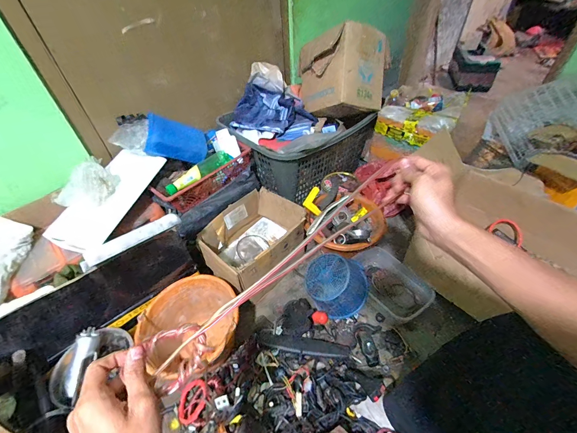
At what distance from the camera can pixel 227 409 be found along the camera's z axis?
1.993ft

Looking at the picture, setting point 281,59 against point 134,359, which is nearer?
point 134,359

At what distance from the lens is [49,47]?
673mm

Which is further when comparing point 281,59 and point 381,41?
point 281,59

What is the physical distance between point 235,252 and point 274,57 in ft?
2.626

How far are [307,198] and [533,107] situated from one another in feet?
3.876

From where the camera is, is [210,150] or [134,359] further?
[210,150]

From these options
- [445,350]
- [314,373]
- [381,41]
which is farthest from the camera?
[381,41]

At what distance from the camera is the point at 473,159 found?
1.405m

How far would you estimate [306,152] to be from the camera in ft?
2.827

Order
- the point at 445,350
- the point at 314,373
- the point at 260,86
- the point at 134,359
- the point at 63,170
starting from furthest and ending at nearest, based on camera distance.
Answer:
the point at 260,86
the point at 63,170
the point at 314,373
the point at 445,350
the point at 134,359

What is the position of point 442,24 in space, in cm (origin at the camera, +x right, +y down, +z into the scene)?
(123.3, -154.0, 223.1)

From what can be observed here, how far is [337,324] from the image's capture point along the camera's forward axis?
815mm

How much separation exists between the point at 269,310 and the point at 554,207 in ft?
2.971

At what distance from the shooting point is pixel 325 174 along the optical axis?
1.086 m

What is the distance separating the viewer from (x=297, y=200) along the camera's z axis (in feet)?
3.416

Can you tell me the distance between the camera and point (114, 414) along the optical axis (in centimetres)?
24.0

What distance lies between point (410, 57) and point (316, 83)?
81.3 cm

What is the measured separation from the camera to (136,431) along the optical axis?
0.241 m

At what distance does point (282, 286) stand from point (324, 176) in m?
0.457

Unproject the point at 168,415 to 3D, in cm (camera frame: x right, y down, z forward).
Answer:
(-29.6, 49.1, 68.4)

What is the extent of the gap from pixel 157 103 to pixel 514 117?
1.543 metres

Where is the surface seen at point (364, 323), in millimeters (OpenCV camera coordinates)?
(216, 305, 796)
